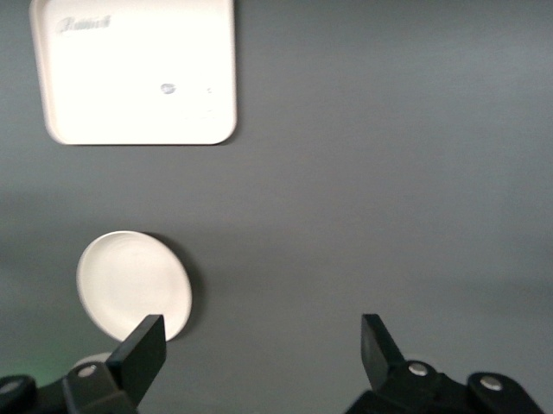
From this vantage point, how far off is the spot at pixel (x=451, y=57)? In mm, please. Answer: 412 mm or so.
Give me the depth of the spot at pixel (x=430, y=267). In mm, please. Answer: The depth is 467 mm.
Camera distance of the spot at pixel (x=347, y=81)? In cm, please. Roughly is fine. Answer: That's 44 cm.
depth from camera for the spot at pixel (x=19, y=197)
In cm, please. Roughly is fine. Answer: 57 cm, roughly.
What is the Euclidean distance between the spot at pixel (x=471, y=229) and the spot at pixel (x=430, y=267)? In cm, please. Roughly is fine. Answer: Looks like 7 cm.
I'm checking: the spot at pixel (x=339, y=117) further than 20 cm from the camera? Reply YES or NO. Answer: YES
